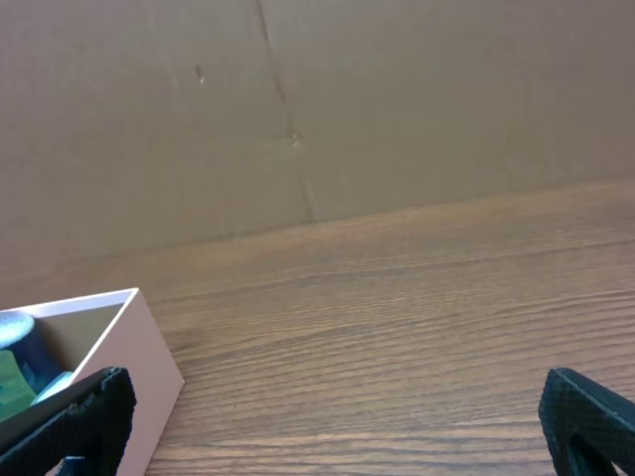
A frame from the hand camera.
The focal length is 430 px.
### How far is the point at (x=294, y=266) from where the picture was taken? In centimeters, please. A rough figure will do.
54 centimeters

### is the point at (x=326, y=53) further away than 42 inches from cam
no

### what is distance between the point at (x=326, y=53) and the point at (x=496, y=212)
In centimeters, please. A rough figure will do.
30 centimeters

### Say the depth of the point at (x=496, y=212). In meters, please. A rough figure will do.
0.55 meters

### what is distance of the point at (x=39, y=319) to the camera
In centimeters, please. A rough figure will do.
36 centimeters

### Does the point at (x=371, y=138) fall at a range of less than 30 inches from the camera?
yes

